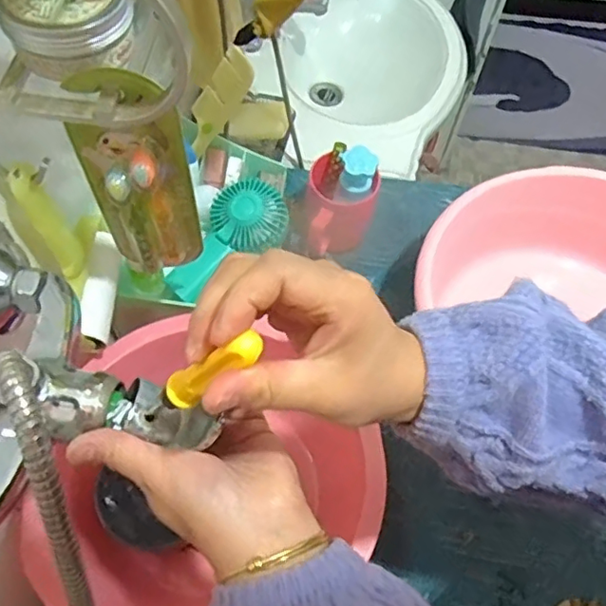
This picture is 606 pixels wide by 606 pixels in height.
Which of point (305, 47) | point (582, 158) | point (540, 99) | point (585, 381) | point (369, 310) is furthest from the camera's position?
point (540, 99)

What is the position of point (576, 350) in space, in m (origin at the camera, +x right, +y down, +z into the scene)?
(0.134, 0.024, 0.287)

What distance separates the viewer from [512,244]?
2.334 feet

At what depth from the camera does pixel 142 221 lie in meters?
0.422

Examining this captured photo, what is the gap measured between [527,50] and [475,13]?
1.003 metres

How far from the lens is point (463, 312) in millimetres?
296

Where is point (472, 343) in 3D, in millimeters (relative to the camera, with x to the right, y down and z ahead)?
(82, 20, 285)

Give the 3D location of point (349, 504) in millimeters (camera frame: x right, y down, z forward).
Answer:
(41, 179, 518)

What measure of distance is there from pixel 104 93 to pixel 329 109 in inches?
33.25

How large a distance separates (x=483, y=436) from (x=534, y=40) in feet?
7.609

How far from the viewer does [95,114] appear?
0.319 m

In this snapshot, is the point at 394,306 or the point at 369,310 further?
the point at 394,306

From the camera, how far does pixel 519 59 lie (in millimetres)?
2148

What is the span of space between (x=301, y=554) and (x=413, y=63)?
981 mm

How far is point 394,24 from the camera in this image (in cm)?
104.5

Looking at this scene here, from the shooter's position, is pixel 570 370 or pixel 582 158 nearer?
pixel 570 370

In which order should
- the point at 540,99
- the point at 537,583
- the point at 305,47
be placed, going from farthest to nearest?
the point at 540,99, the point at 305,47, the point at 537,583

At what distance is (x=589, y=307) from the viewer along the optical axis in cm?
73.5

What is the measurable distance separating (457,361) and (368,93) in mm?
928

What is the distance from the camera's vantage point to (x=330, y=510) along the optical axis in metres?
0.520

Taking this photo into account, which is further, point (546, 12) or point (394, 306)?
point (546, 12)

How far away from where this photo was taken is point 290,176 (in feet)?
2.486

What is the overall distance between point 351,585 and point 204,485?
0.084m
